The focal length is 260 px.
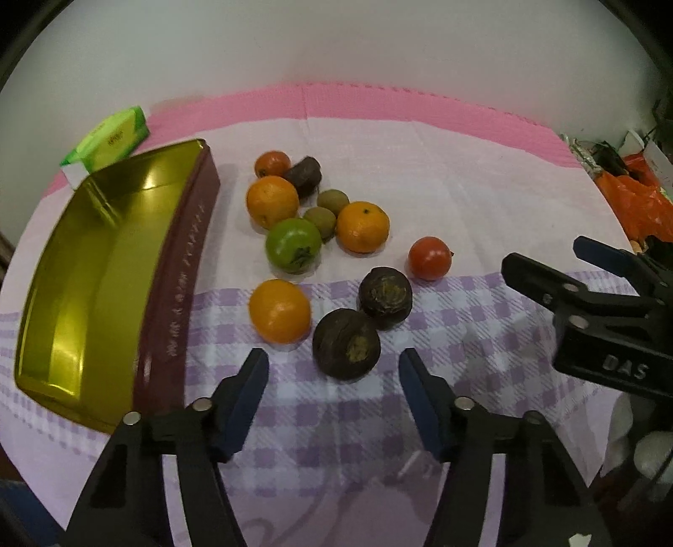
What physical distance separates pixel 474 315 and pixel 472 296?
0.02m

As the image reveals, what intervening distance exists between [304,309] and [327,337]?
22 mm

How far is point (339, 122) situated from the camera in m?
0.29

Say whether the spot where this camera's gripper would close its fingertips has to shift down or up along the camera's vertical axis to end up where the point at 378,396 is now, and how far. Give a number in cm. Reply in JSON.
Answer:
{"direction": "down", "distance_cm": 3.1}

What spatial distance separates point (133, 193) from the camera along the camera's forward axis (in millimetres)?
211

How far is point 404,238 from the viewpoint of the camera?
0.20m

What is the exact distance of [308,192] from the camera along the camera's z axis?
0.20 meters

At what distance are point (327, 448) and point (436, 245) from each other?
0.15m

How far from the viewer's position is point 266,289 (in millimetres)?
141

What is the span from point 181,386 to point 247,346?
0.05 metres

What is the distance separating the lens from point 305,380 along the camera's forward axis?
0.15 m

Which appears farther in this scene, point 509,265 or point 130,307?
point 130,307

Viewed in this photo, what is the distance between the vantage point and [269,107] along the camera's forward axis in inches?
12.07

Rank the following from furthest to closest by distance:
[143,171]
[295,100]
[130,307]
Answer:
[295,100] → [143,171] → [130,307]

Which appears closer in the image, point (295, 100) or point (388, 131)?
point (388, 131)

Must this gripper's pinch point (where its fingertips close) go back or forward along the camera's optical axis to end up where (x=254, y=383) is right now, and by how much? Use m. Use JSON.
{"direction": "back", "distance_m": 0.036}

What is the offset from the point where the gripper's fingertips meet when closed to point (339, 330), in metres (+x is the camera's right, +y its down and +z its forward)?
(0.003, -0.012, 0.004)

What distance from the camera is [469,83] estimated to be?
13.63 inches

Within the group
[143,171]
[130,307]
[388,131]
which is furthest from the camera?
[388,131]

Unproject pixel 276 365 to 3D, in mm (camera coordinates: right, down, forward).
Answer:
(-35, 48, 150)

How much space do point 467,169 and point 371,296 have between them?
0.23 metres

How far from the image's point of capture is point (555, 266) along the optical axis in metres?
0.20

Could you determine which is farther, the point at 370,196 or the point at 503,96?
the point at 503,96

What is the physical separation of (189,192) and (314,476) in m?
0.21

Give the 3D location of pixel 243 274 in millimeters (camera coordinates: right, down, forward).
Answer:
(-65, -8, 177)

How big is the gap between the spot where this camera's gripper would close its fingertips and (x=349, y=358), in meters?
0.009

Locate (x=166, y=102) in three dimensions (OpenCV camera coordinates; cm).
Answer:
(-31.5, -34.4, 31.7)
